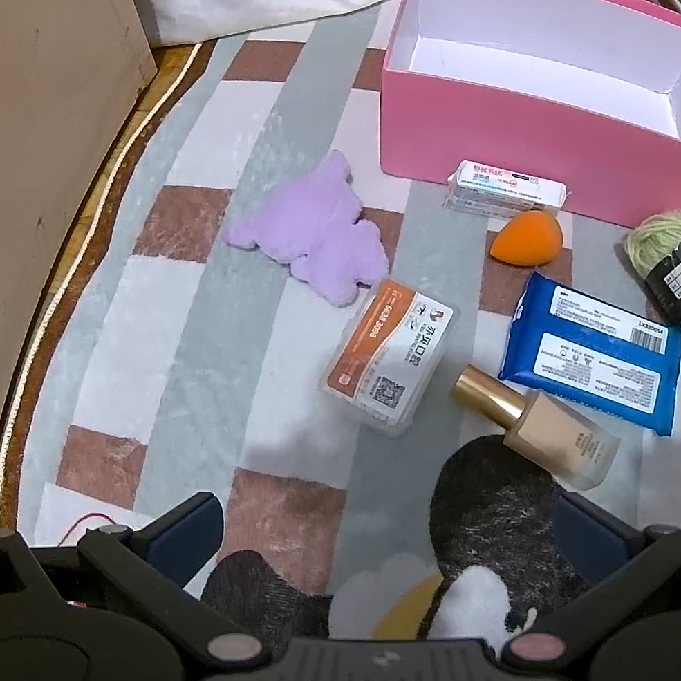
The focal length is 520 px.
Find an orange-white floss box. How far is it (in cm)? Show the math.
Location: (391, 355)
Endpoints: (360, 412), (419, 292)
Span in the image = sqrt((419 - 360)^2 + (412 - 292)^2) = 134 px
True span ≈ 8.3 cm
Depth = focal length * true span / span in the image = 520 * 8.3 / 134 = 32.2 cm
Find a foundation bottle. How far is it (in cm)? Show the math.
Location: (536, 424)
Endpoints: (516, 451), (550, 397)
Span in the image = sqrt((550 - 516)^2 + (451 - 397)^2) = 64 px
True span ≈ 3.9 cm
Depth = focal length * true span / span in the image = 520 * 3.9 / 64 = 31.7 cm
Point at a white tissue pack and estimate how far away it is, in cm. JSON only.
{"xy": [505, 187], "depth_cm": 33.4}
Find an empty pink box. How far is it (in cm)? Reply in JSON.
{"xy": [516, 137], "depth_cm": 31.1}
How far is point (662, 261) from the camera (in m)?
0.317
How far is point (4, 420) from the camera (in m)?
0.312
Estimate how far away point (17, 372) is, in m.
0.324
